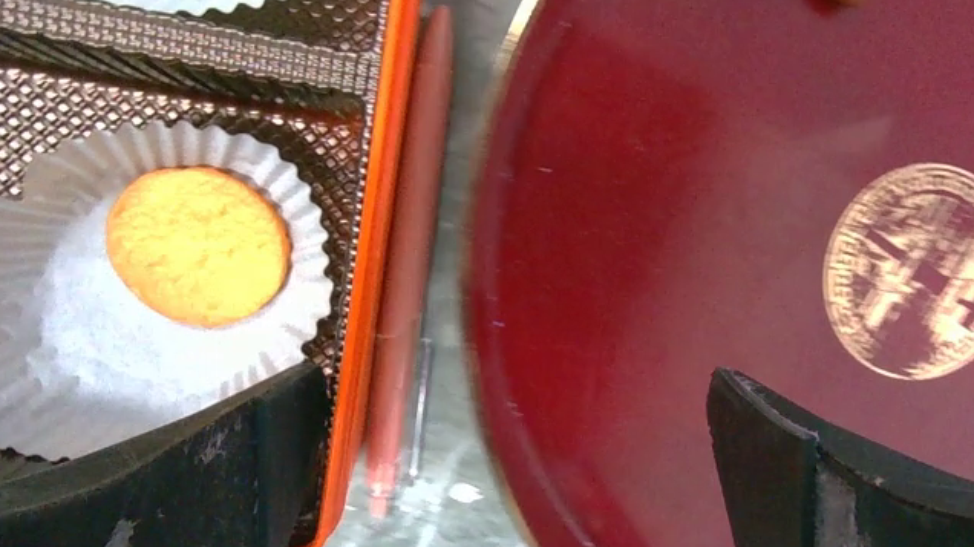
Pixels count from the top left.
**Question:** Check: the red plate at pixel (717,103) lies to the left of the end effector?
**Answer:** No.

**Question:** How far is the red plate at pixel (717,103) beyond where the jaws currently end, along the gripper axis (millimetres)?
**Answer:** 90

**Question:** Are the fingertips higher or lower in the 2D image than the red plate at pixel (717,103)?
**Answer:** Lower.

